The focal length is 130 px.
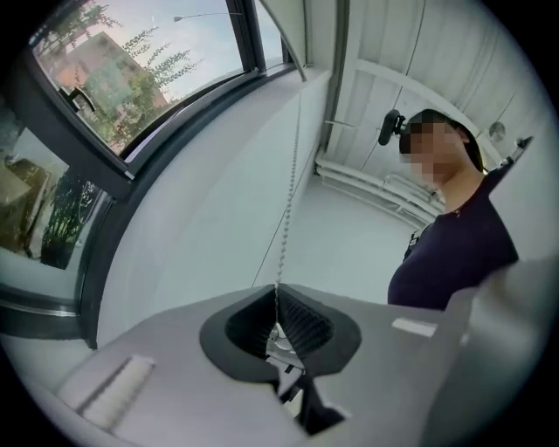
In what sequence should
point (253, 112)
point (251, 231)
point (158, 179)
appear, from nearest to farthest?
point (158, 179) → point (253, 112) → point (251, 231)

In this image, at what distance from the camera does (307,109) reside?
23.97 inches

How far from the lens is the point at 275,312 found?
0.096 m

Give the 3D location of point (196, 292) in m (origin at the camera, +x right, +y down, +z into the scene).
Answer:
(-0.233, 0.212, 0.327)

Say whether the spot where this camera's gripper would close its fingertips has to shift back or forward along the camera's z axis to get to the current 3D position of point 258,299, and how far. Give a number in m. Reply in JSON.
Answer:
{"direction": "back", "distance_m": 0.026}

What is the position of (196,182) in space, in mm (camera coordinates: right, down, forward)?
(-181, -90, 269)

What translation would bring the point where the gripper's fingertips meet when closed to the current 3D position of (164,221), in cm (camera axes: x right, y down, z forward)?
(-25.4, -5.3, 13.0)

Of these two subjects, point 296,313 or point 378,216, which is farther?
point 378,216

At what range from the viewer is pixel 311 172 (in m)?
1.750

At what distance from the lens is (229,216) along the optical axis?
0.358m

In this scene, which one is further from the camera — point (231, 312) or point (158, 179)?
point (158, 179)

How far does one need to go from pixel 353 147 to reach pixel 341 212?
95.8 cm

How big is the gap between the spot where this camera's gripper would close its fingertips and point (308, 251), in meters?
1.644

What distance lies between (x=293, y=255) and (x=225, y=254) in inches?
52.73

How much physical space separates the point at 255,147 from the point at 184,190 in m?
0.218

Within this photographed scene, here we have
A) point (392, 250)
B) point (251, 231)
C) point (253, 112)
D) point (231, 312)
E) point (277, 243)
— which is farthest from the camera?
point (392, 250)

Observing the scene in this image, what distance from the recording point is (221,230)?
0.350 meters

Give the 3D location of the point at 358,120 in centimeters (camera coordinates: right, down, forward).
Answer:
(98.0, -121.0, 119.0)

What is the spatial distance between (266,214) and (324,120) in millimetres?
1539

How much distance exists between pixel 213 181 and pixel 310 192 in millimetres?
1861

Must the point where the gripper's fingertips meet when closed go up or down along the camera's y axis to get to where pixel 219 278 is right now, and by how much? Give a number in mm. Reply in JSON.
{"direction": "down", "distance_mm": 152}

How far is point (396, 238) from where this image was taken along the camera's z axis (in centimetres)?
164.1

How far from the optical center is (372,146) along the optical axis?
4.526 feet

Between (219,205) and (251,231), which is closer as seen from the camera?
(219,205)

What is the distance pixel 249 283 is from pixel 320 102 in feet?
4.994

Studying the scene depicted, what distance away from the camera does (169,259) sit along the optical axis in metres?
0.211

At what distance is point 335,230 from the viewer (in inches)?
68.47
